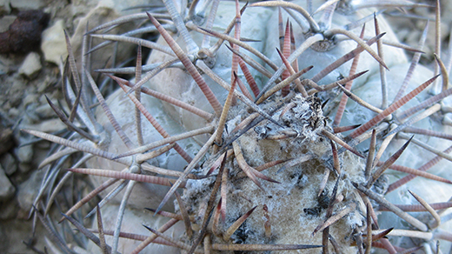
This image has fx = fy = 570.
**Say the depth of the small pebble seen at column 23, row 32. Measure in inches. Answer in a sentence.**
Along the camera's viewing axis, the small pebble seen at column 23, row 32 is 9 inches out.

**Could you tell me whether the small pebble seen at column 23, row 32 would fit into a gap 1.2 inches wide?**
yes

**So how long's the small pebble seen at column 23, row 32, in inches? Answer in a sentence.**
In real life, the small pebble seen at column 23, row 32 is about 1 inch long.

